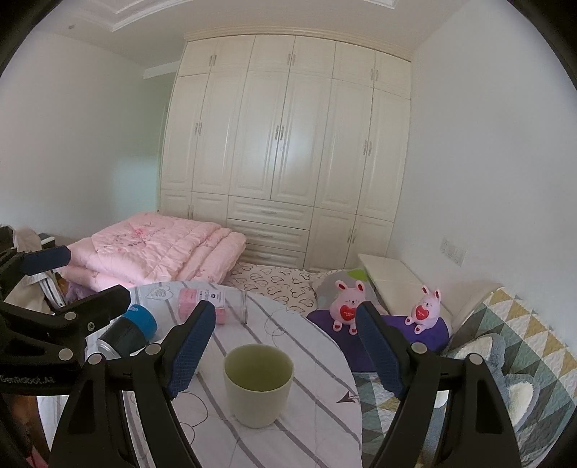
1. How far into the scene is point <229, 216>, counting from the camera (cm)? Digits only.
205
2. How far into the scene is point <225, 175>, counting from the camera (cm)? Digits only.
194
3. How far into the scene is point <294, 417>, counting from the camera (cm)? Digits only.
24
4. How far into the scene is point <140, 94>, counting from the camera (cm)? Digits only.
203
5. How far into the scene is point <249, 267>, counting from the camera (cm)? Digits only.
163
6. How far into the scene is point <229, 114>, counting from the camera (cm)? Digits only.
176
